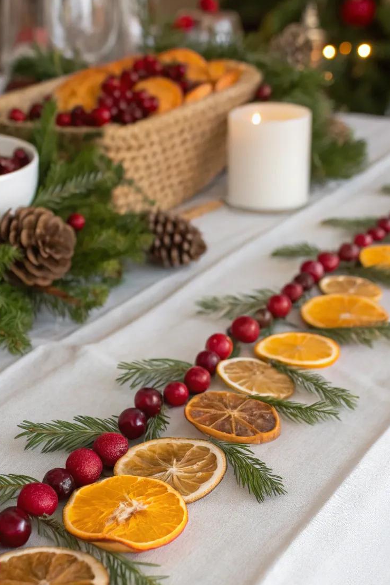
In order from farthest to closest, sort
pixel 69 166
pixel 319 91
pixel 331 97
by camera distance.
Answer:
pixel 331 97 → pixel 319 91 → pixel 69 166

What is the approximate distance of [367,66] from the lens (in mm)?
2653

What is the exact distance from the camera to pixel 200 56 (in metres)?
1.21

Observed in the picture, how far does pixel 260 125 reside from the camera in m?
0.96

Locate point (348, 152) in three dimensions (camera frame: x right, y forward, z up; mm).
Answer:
(209, 1115, 192)

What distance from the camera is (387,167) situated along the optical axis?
117 centimetres

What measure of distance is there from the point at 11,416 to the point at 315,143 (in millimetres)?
672

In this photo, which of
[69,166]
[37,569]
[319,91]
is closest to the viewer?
[37,569]

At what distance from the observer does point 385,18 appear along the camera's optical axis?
2.50 m

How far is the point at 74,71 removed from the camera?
3.98 ft

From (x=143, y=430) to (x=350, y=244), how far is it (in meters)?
0.38

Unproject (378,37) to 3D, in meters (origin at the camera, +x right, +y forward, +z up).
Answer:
(0.60, 2.67, 0.84)

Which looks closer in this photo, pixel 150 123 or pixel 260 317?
pixel 260 317

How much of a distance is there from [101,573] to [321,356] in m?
0.29

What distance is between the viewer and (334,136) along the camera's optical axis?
1.17 meters

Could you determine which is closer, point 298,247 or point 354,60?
point 298,247

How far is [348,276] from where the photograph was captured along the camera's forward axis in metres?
0.80

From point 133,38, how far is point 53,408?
1.07 m

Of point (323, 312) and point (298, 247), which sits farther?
point (298, 247)

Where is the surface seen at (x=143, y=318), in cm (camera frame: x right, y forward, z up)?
(-5, 73, -2)

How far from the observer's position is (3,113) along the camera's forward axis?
96cm

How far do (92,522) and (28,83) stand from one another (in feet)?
2.90

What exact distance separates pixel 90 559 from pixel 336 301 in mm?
385
